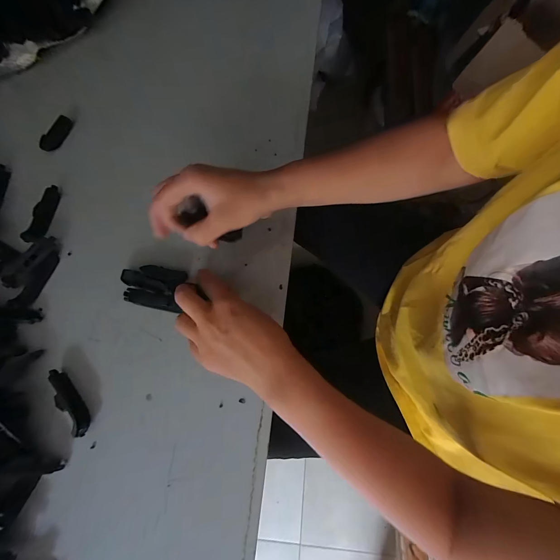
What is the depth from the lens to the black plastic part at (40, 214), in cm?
34.5
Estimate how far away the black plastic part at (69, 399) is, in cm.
30.2
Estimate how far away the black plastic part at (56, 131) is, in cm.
37.0
